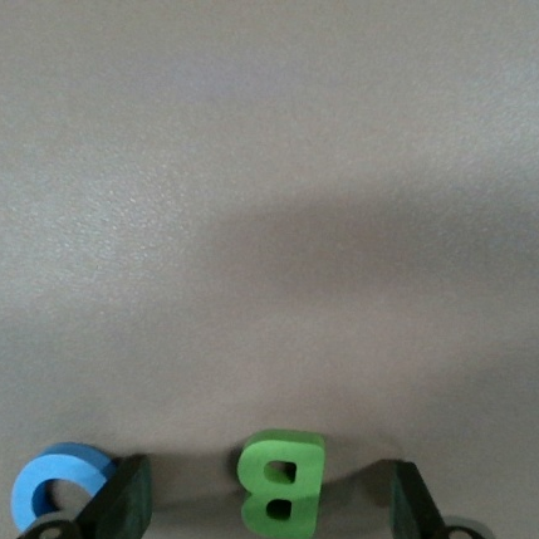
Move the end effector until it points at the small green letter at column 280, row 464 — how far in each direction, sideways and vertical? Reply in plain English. 5 millimeters right and 17 millimeters up to line up with the small green letter at column 280, row 464.
